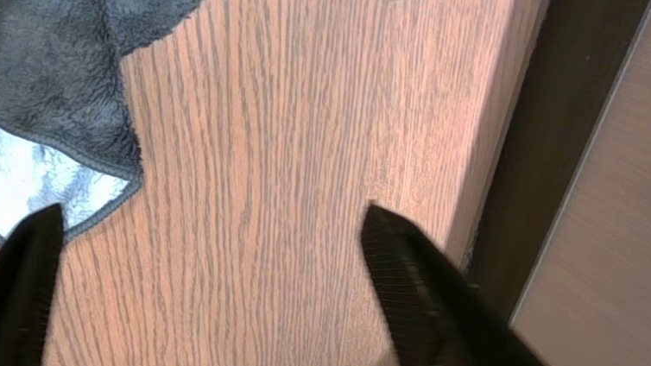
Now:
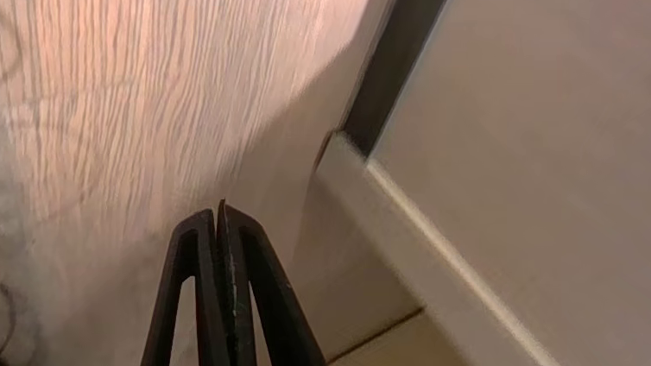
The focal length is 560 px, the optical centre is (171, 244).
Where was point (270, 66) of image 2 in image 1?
[342, 353]
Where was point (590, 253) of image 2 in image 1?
out of view
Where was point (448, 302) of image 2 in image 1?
out of view
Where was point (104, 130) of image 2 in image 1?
out of view
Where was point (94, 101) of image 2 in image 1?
out of view
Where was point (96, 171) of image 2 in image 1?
out of view
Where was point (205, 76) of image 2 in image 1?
out of view
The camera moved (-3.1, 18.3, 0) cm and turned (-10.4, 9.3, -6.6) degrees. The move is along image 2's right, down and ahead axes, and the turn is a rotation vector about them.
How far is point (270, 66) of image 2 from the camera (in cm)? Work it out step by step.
Match in image 1: (342, 353)
Lens distortion: small
Without the rotation = (342, 353) rotated by (10.4, -9.3, 6.6) degrees = (237, 261)
Shift in y = 261 − 66 = 195 px
Pixels from centre = 261 − 244 = 17 px
Depth = (focal length × move down − pixels from centre × move ahead) / shift = (560 × 18.3 − 17 × 0) / 195 = (10248 − 0) / 195 = 10248 / 195 = 52.6 cm
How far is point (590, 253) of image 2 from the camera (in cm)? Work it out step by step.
Match in image 1: out of view, so can't triangulate
Depth ≈ 40.2 cm
